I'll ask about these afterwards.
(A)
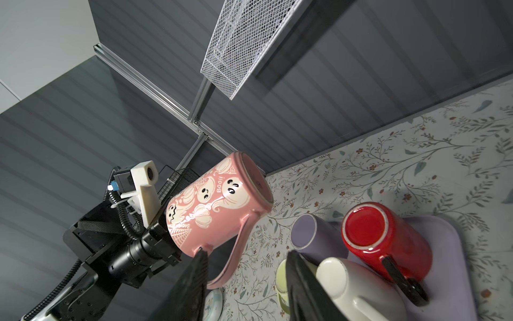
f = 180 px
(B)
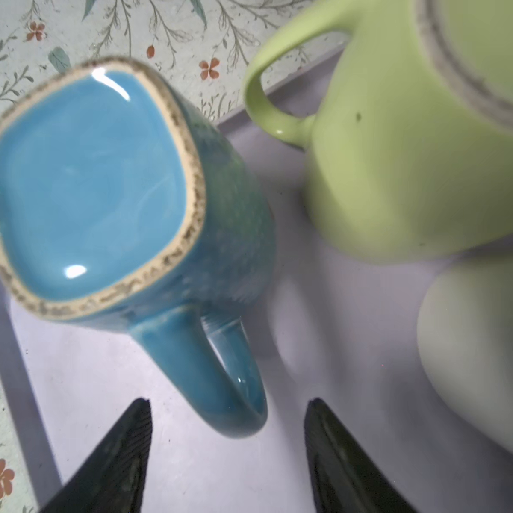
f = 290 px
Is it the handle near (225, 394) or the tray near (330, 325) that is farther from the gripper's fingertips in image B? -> tray
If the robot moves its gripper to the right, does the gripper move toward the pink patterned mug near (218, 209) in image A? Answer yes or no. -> No.
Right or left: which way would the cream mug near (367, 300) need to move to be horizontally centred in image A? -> left
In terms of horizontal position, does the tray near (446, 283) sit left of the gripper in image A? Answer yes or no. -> No.
